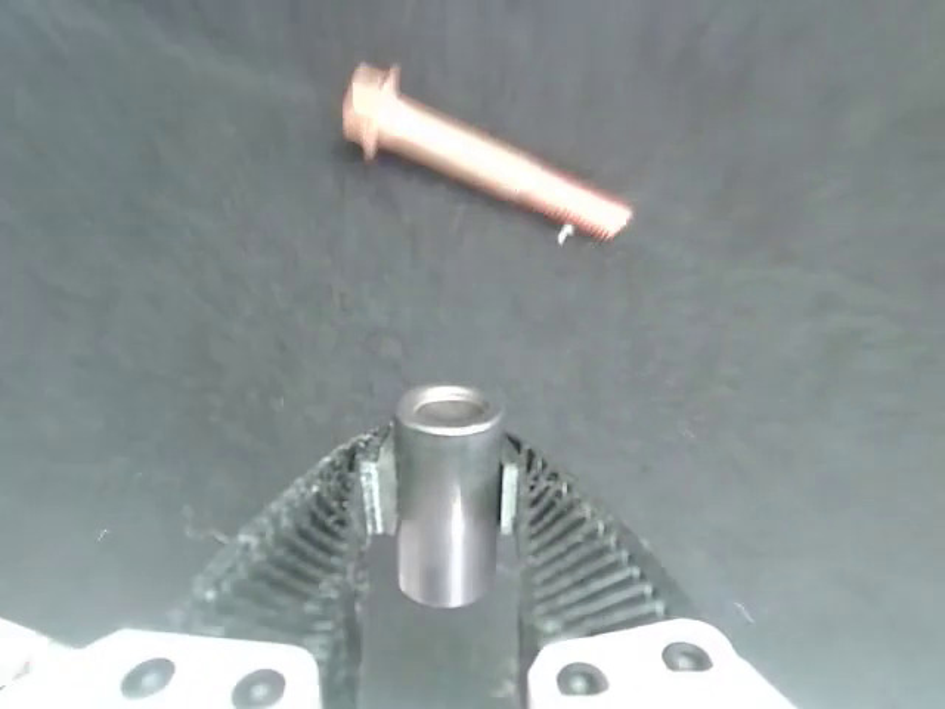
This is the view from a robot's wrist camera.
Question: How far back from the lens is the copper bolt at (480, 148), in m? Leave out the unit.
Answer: 0.176

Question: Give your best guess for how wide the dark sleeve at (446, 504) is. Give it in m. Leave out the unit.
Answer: 0.019

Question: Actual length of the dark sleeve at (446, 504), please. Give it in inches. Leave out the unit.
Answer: 1.7

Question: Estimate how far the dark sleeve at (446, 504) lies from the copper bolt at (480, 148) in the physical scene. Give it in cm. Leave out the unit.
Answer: 9.8

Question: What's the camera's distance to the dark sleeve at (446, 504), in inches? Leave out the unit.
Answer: 4.8

